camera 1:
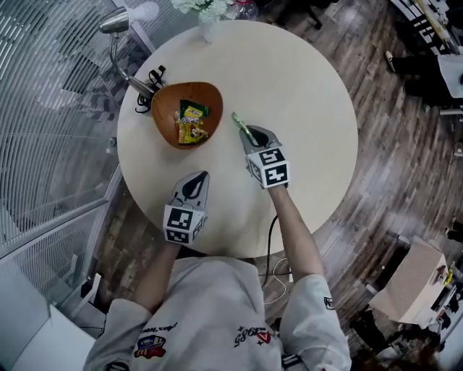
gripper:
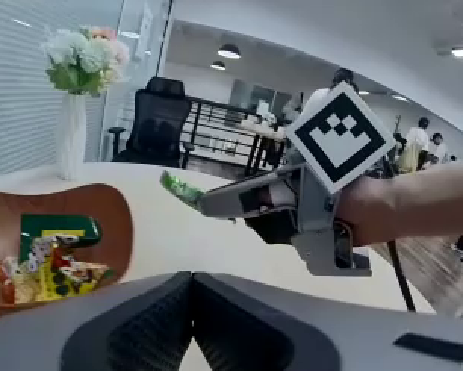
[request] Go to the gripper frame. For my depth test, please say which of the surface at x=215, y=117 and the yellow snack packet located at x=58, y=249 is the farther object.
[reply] The surface at x=215, y=117.
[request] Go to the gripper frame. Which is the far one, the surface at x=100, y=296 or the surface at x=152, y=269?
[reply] The surface at x=152, y=269.
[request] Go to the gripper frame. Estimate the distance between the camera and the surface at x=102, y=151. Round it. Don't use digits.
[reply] One hundred forty-three centimetres.
